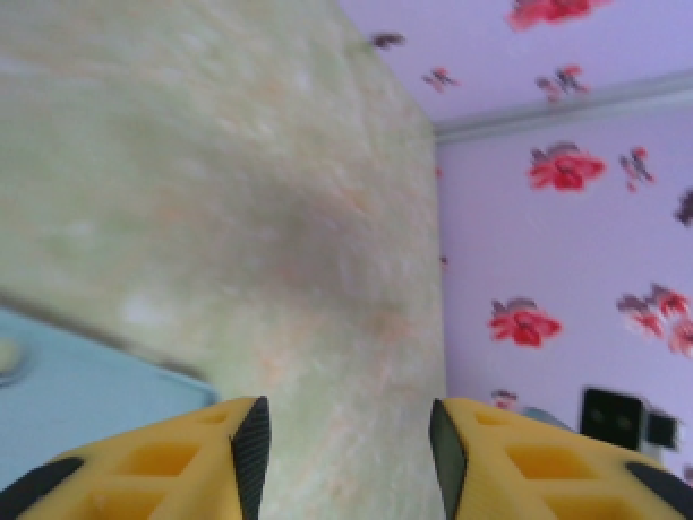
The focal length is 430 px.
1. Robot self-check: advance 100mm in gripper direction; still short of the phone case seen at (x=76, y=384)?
No.
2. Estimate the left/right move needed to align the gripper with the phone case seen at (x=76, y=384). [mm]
118 to the left
